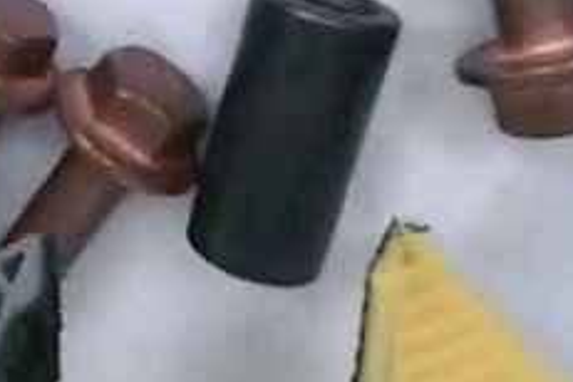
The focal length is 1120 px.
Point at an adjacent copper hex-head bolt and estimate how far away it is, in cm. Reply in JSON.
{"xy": [135, 112], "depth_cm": 14.9}
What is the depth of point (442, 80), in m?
0.150
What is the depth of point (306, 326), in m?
0.164
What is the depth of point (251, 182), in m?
0.145
